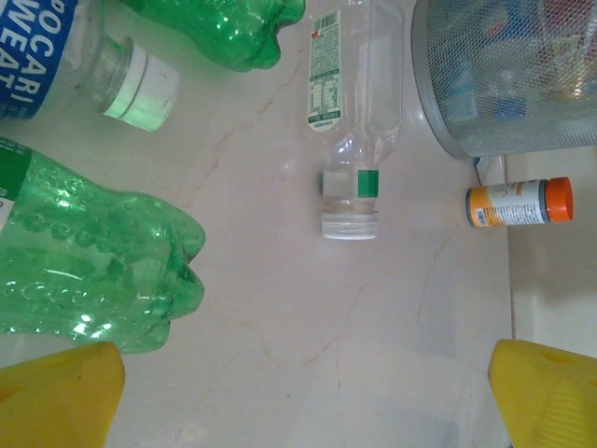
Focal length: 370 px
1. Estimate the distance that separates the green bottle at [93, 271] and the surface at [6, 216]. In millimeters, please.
29 mm.
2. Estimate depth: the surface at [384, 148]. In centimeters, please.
25.9 cm.
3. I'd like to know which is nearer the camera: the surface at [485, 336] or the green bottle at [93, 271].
The green bottle at [93, 271].
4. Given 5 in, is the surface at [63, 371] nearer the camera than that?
Yep.
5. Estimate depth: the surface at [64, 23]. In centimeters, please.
11.1 cm.
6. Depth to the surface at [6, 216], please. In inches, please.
3.8 in.
